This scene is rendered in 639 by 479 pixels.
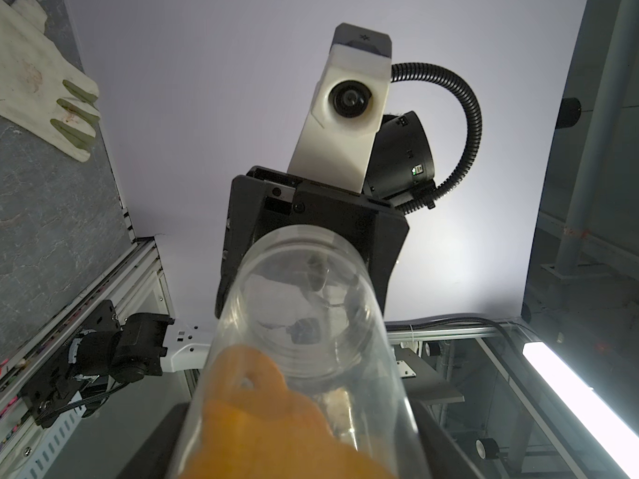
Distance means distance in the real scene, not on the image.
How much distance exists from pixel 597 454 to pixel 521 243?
15.88 inches

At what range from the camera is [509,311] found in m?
0.883

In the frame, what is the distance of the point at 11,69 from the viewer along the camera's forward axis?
361mm

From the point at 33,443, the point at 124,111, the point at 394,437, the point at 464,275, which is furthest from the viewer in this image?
the point at 464,275

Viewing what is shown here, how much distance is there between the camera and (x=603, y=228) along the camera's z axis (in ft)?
7.369

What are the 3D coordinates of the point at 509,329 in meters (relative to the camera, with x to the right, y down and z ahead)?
(0.470, 0.211, 0.846)

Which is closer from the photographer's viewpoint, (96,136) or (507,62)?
(96,136)

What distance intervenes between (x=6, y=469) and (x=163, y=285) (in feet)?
1.487

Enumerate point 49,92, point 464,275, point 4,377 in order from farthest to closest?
1. point 464,275
2. point 49,92
3. point 4,377

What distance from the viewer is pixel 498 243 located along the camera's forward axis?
802 millimetres

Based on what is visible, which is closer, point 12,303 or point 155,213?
point 12,303

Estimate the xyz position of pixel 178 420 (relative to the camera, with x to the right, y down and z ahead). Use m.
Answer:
(-0.037, 0.045, 0.079)

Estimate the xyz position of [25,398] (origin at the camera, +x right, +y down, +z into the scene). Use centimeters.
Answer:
(-36.8, 18.6, 35.7)

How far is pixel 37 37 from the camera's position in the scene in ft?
1.293

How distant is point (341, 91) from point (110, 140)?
647mm

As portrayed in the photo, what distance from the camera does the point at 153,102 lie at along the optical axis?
1.960ft

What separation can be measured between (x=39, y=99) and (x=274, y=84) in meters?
0.384

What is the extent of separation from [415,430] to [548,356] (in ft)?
2.708

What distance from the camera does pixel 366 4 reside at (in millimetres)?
588

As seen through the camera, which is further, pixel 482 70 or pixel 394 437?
pixel 482 70

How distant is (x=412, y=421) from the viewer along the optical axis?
0.275 feet

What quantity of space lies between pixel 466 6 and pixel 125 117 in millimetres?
676

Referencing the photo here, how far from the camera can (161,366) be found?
421 mm
